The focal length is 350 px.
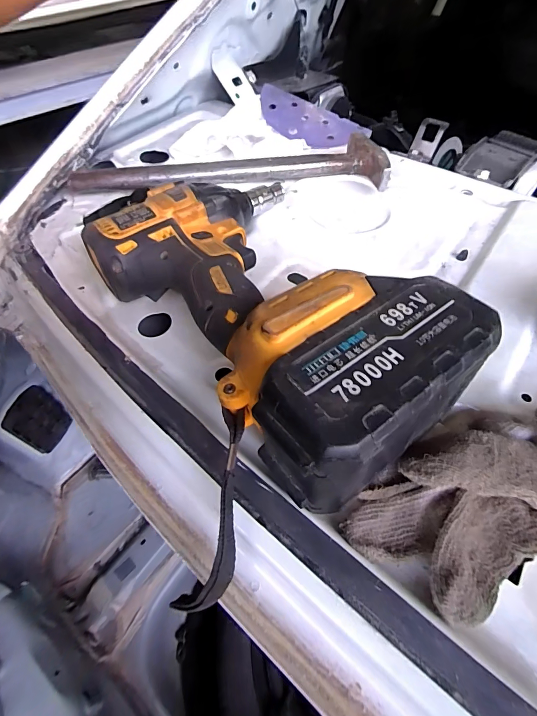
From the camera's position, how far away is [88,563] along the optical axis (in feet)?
2.225

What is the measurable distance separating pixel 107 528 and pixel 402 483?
0.734 m

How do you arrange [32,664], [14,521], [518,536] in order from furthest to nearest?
[14,521] > [32,664] > [518,536]

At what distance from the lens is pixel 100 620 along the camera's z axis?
0.608 metres

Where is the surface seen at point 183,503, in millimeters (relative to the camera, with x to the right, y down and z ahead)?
(-51, 87, 207)

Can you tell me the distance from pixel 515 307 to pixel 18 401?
2.455 ft

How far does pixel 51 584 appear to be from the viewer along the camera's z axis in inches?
25.18

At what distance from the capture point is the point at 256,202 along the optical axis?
0.294 metres

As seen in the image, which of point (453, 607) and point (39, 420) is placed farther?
point (39, 420)

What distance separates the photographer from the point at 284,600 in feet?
0.581

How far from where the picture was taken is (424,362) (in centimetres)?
13.6

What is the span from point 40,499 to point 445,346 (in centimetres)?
76.5

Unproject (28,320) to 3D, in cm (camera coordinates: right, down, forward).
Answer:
(-21.5, -3.4, 31.0)

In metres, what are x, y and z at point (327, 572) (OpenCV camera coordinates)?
(0.026, 0.096, 0.154)

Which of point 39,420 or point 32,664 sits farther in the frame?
point 39,420

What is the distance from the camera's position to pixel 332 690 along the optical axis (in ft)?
0.519

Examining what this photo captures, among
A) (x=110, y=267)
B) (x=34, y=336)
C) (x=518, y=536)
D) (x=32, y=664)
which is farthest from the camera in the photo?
(x=32, y=664)

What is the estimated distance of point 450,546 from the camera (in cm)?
15.2

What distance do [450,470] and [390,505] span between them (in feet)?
0.110

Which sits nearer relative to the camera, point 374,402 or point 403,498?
point 374,402

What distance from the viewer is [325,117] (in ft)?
1.388

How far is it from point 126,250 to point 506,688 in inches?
11.15
